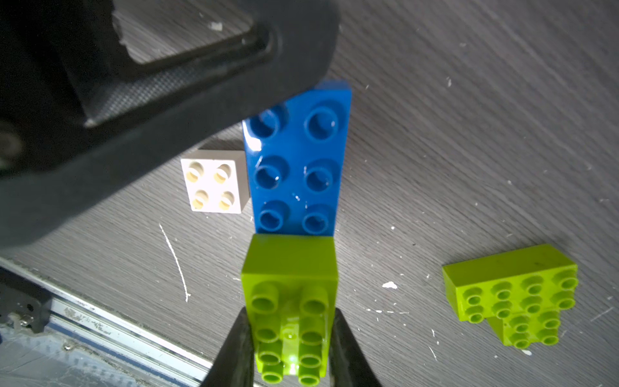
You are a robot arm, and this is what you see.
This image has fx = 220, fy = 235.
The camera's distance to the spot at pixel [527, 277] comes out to 5 inches.
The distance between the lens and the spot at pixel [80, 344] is 10 inches.
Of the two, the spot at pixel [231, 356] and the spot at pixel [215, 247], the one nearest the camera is the spot at pixel [231, 356].
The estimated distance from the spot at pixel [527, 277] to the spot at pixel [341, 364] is 5 inches.
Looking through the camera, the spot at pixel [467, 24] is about 4 inches away.
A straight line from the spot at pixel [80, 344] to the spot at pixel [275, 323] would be 12 inches long.
